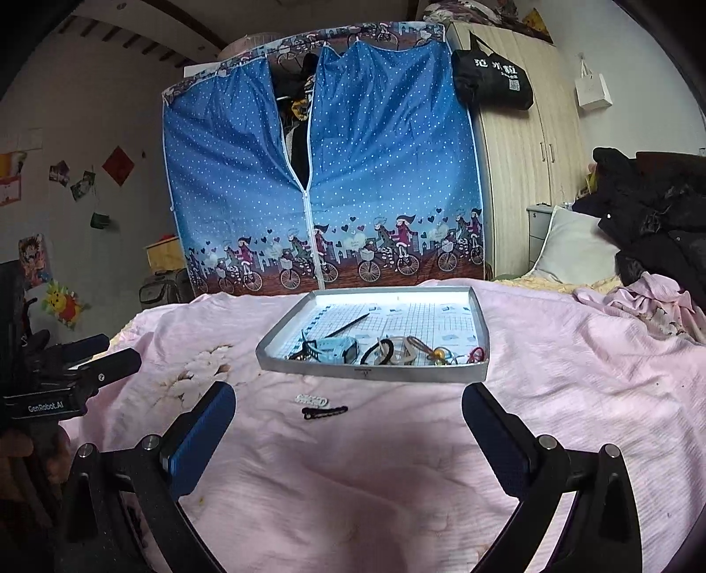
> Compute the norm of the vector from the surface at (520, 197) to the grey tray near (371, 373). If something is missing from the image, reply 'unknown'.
1.215 metres
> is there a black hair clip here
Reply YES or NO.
YES
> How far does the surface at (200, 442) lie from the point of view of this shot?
0.070 metres
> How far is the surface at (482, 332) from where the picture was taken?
0.379 metres
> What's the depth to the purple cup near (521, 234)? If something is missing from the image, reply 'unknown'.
unknown
